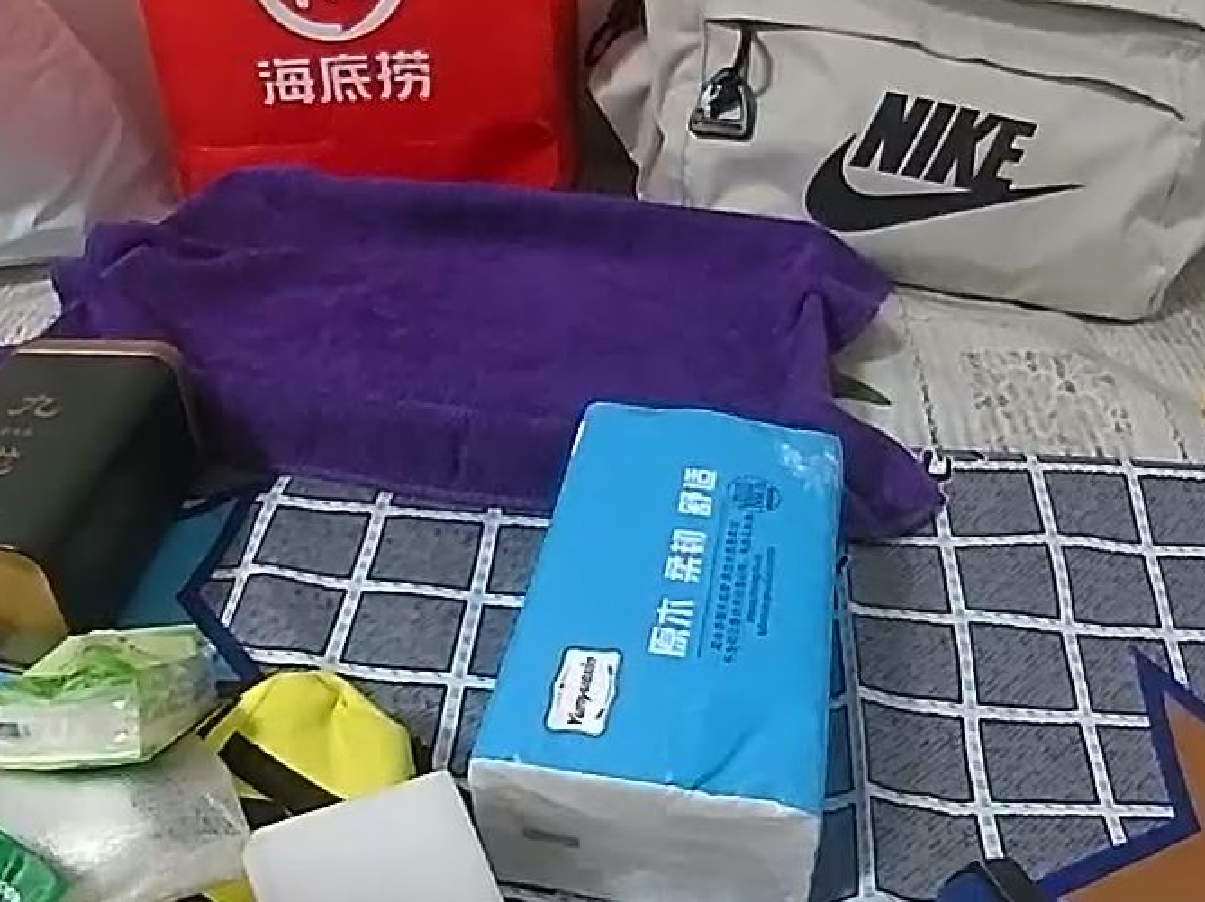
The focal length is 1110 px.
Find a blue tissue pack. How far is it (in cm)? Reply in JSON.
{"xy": [665, 661], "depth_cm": 27.8}
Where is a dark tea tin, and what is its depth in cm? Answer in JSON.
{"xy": [35, 508], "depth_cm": 34.1}
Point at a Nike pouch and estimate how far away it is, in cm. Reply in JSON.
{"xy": [935, 121], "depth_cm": 48.4}
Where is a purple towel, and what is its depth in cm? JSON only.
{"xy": [476, 328], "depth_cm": 51.1}
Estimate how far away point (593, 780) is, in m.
0.258
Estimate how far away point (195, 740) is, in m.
0.298
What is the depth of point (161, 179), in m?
0.635
